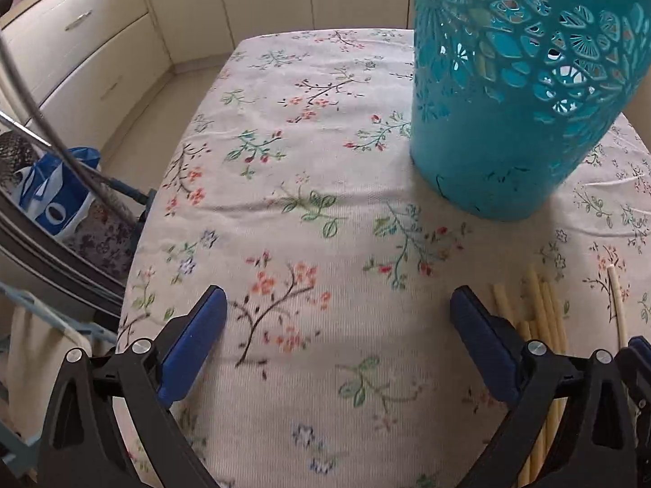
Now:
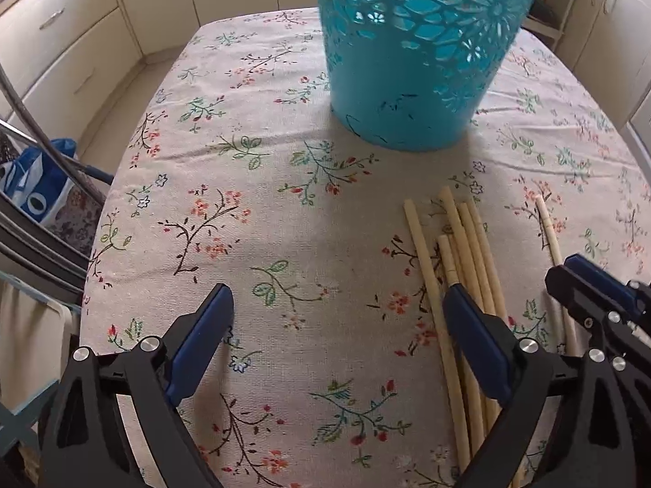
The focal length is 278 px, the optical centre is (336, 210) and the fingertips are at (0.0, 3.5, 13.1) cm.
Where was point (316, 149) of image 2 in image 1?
[402, 215]
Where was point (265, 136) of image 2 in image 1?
[340, 194]
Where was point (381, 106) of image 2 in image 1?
[488, 176]
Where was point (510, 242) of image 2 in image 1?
[585, 321]
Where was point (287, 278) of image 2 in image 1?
[379, 377]
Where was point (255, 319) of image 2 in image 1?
[341, 420]
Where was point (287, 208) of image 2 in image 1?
[375, 291]
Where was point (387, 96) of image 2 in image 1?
[498, 167]
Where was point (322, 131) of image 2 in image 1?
[406, 192]
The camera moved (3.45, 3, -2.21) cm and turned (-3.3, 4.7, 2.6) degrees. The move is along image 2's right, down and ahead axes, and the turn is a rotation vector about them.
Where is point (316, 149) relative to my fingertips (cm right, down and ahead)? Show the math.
Same point in image 1: (402, 215)
Lens distortion: small
With the camera's turn undone = (402, 215) rotated by (3.3, -4.7, -2.6) degrees = (378, 197)
Disparity in x = 378 − 316 = 62 px
Pixels from centre = 378 − 336 = 42 px
Depth = (focal length × move right − pixels from centre × move ahead) ÷ disparity = (278 × 3.45 − 42 × (-2.21)) ÷ 62 = (959.1 − (-92.82)) ÷ 62 = 1051.92 ÷ 62 = 17.0 cm
Right of the camera = (x − centre x) × depth ÷ focal length = (316 − 336) × 17.0 ÷ 278 = -1.2 cm
Down from the camera = (y − centre y) × depth ÷ focal length = (149 − 210) × 17.0 ÷ 278 = -3.7 cm
Offset = (right, down, depth) − fingertips = (-1.2, -3.7, 17.0) − (0.0, 3.5, 13.1) = (-1.2, -7.2, 3.9) cm
Between the fingers? no
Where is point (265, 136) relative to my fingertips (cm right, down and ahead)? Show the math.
Same point in image 1: (340, 194)
Lens distortion: too large to triangulate
Estimated depth ≈ 16.9 cm
Right of the camera ≈ -4.5 cm
Down from the camera ≈ -4.7 cm
Offset = (right, down, depth) − fingertips = (-4.5, -4.7, 16.9) − (0.0, 3.5, 13.1) = (-4.5, -8.2, 3.8) cm
Between the fingers? no
